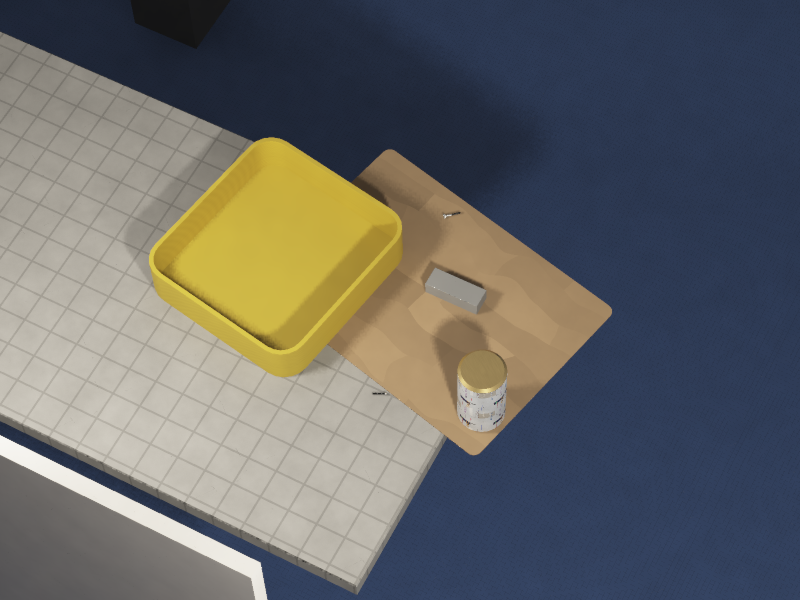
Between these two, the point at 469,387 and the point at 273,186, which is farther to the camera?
the point at 273,186

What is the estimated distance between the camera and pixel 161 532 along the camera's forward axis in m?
2.364

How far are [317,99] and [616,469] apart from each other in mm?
1005

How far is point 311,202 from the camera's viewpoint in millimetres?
3163

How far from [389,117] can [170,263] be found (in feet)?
4.406

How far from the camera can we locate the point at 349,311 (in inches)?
120.08

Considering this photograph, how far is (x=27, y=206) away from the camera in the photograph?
3173mm

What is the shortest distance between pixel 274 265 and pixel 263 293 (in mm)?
48

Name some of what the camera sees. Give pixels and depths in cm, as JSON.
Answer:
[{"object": "can", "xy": [481, 390], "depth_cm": 287.0}, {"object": "block", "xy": [455, 291], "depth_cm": 305.9}]

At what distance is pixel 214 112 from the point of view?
439.9cm

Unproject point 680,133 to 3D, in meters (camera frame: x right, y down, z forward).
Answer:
(0.560, -0.332, 4.351)

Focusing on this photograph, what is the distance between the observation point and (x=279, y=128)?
14.357ft

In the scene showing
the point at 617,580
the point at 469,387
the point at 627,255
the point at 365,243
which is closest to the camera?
the point at 469,387

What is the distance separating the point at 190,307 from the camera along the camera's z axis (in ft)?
9.966

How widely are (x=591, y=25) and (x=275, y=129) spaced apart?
691mm

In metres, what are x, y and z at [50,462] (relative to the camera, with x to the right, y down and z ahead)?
(-0.386, 0.179, 2.409)

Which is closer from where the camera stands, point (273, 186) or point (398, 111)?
point (273, 186)

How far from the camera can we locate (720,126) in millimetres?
4358
